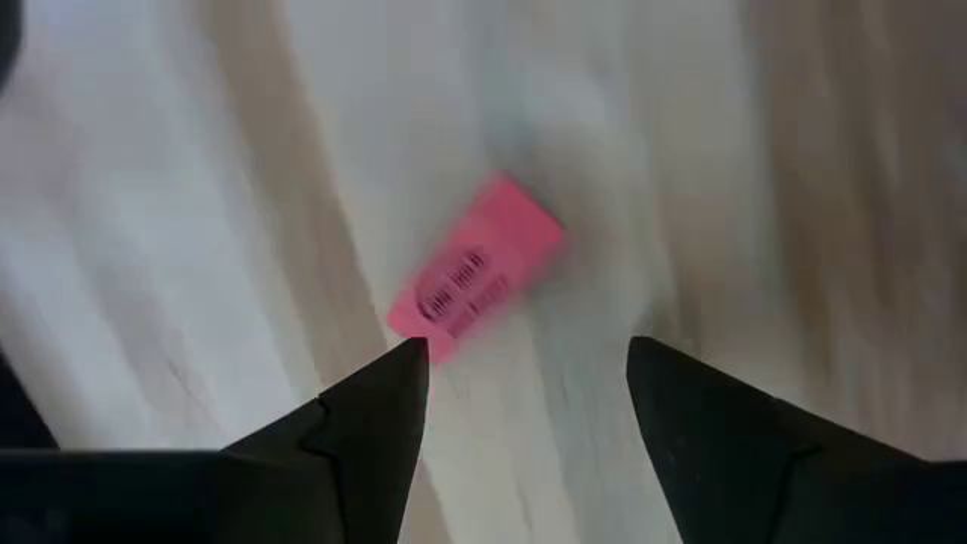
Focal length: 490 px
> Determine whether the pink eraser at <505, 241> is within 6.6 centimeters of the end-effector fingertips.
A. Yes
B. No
A
